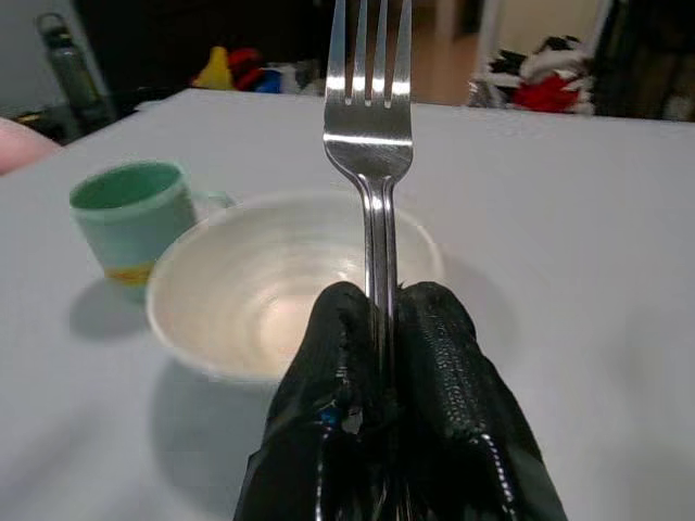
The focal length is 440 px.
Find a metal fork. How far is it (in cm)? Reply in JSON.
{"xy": [367, 135], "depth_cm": 12.1}
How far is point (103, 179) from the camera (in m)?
0.321
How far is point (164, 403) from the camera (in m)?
0.252
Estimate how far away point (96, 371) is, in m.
0.275
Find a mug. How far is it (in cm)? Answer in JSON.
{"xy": [134, 208], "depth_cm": 27.4}
